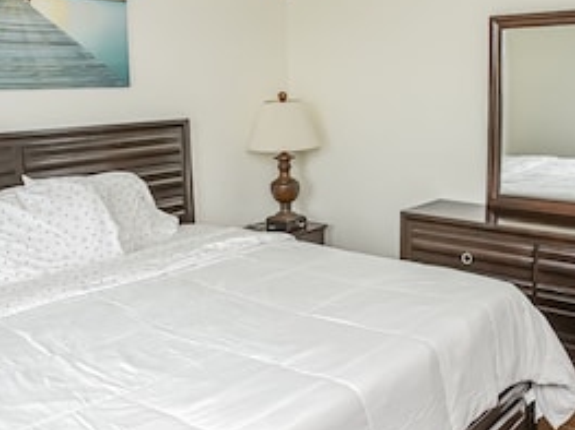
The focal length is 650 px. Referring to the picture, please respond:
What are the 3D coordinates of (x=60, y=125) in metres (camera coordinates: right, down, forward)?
(-1.16, -0.47, 3.39)

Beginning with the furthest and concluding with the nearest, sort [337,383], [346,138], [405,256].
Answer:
[346,138] → [405,256] → [337,383]

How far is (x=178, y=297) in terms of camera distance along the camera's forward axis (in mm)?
2474

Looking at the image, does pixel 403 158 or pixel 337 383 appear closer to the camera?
pixel 337 383

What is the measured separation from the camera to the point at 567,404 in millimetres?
2527

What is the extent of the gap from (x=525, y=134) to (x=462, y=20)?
0.74m

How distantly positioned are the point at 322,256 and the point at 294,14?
211 centimetres

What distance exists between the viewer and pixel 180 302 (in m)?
2.42

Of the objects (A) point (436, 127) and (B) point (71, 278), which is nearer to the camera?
(B) point (71, 278)

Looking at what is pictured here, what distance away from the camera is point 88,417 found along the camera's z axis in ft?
5.31

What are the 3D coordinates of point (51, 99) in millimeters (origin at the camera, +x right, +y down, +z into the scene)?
(-1185, -592, 3340)

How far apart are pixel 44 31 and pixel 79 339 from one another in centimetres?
182

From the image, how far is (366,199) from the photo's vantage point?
423 centimetres

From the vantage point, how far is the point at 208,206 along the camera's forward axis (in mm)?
4122

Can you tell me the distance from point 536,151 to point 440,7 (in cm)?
100

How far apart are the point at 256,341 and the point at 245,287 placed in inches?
21.9

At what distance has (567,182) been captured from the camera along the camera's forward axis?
3.28 meters

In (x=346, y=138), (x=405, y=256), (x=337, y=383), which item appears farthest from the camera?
(x=346, y=138)

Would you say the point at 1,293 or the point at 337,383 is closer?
the point at 337,383

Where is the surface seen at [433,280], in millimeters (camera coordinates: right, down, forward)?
(592, 260, 2558)

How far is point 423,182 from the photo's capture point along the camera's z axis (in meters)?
3.92

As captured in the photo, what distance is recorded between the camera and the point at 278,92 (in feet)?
14.7

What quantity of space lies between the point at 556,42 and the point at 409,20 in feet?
3.00
